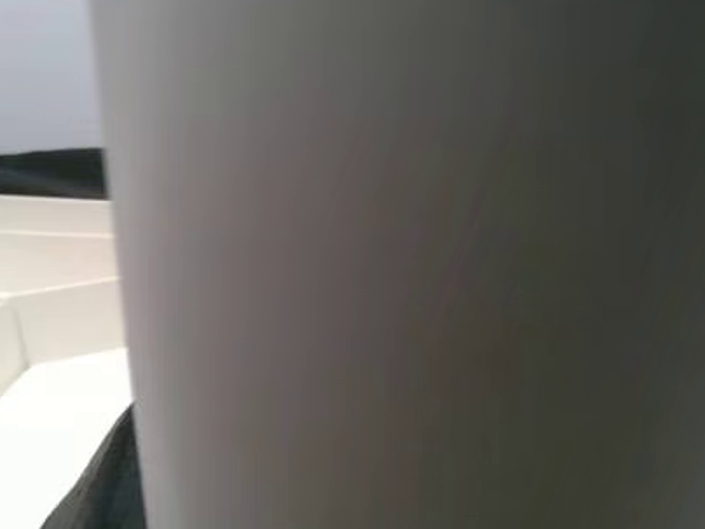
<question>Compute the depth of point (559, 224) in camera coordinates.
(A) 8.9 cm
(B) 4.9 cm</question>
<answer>(B)</answer>
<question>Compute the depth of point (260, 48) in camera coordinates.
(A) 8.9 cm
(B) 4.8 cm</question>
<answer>(B)</answer>
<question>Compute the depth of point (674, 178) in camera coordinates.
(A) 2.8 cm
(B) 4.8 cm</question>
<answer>(B)</answer>
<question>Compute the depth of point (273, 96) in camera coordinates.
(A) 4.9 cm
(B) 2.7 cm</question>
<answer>(A)</answer>
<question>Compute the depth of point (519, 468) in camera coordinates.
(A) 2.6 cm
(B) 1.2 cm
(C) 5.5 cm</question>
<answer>(C)</answer>
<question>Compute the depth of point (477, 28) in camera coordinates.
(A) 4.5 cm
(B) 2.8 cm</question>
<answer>(A)</answer>
